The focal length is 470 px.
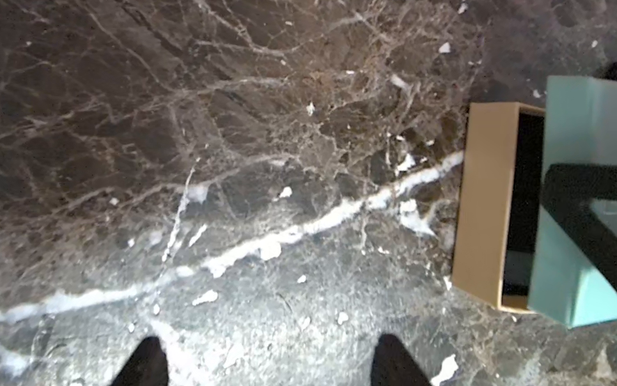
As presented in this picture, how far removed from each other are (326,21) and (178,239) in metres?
0.09

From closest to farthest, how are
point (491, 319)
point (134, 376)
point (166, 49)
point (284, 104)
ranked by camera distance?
point (134, 376) → point (166, 49) → point (284, 104) → point (491, 319)

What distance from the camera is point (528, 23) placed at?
0.746ft

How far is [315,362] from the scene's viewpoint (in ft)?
0.65

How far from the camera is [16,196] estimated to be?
13.9cm

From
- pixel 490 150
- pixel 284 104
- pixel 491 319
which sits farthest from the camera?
pixel 491 319

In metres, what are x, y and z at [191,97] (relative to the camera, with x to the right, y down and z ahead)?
(-0.041, -0.032, 0.158)

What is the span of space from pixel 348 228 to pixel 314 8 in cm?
8.3

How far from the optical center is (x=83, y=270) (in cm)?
15.2

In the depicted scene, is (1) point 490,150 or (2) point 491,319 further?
(2) point 491,319

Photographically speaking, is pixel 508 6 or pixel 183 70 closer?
pixel 183 70

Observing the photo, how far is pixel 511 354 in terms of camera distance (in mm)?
247

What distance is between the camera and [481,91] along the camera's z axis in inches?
8.63

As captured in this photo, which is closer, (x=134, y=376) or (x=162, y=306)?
(x=134, y=376)

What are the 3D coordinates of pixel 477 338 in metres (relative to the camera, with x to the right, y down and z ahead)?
(0.075, 0.058, 0.236)

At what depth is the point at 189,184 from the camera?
0.16 m

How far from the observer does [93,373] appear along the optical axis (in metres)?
0.16

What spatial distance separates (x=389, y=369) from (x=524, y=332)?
18.2 cm

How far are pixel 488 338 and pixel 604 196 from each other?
0.10 m

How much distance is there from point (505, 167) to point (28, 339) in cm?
18.2

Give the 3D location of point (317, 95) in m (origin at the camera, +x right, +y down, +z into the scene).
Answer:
(0.003, -0.036, 0.181)

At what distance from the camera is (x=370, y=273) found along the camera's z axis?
0.20m
